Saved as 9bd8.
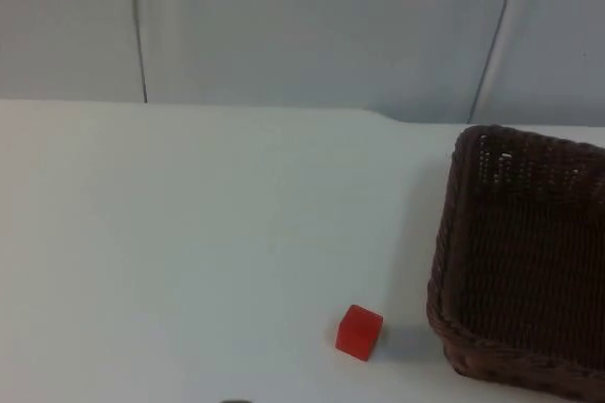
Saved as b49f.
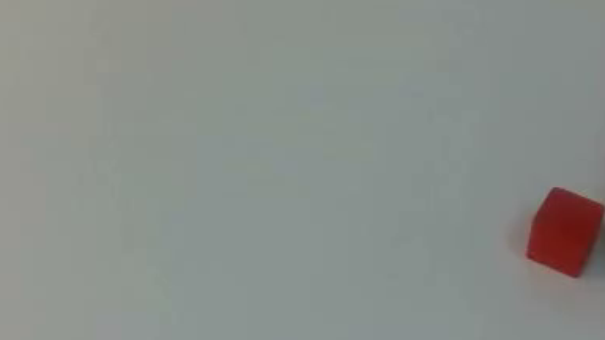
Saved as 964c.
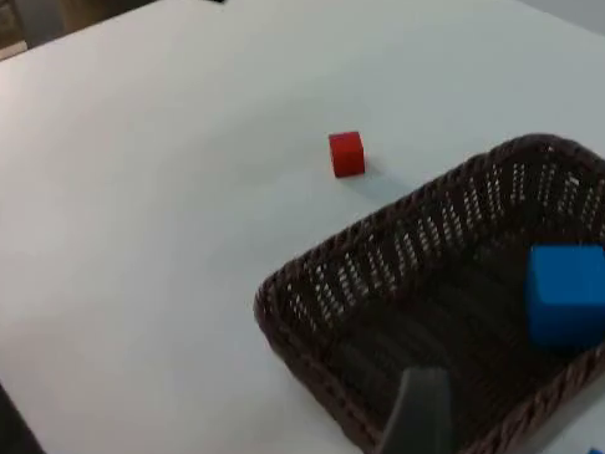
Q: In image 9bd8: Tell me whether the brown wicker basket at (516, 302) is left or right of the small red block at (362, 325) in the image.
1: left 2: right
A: 2
